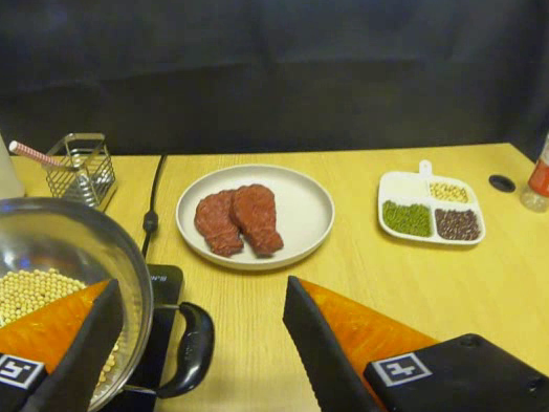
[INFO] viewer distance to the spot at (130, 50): 483 millimeters.
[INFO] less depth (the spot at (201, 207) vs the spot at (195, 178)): The spot at (201, 207).
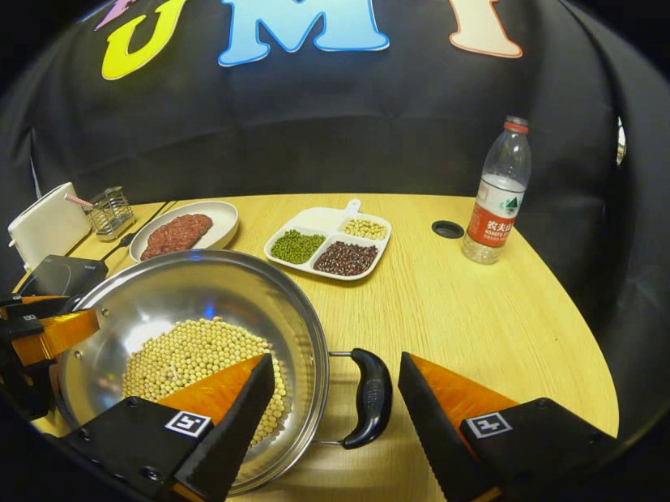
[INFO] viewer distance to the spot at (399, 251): 373 millimeters.
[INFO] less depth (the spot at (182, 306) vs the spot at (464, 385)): The spot at (464, 385).
